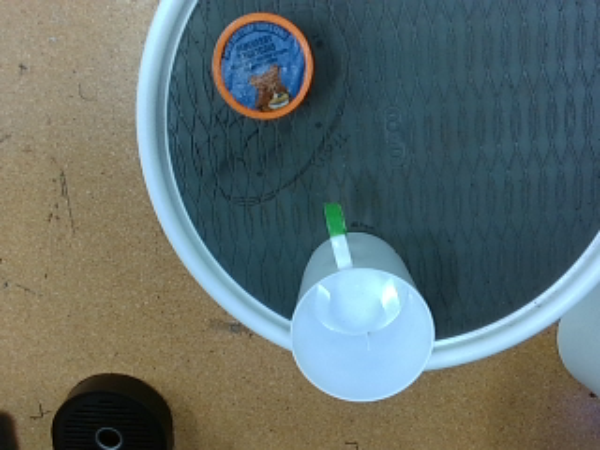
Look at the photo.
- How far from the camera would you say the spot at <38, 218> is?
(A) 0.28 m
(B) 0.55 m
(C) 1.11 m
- B
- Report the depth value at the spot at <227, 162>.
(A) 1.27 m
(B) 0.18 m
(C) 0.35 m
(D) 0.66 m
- C
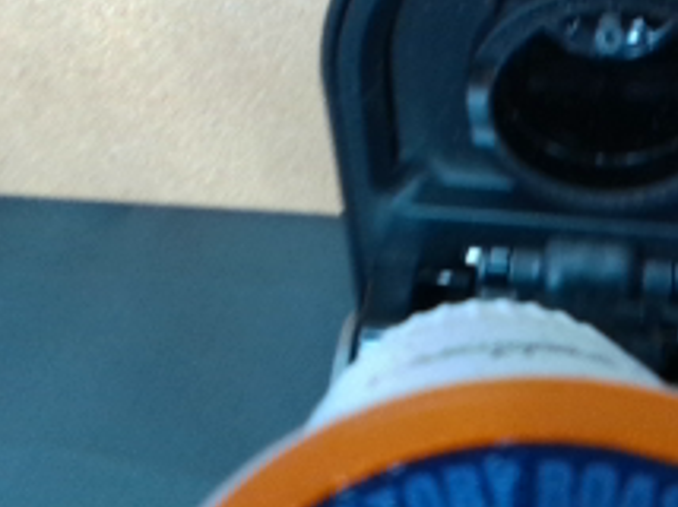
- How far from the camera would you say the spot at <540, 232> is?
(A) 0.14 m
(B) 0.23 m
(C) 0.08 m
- B
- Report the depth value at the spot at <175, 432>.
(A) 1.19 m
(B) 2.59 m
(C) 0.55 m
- C
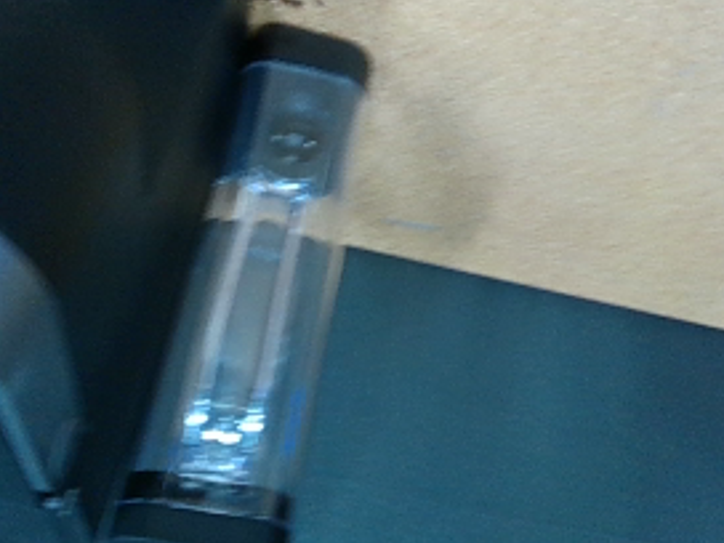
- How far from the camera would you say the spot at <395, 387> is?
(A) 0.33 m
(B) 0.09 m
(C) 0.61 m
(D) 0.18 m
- C
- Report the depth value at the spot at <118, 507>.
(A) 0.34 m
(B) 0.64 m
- A
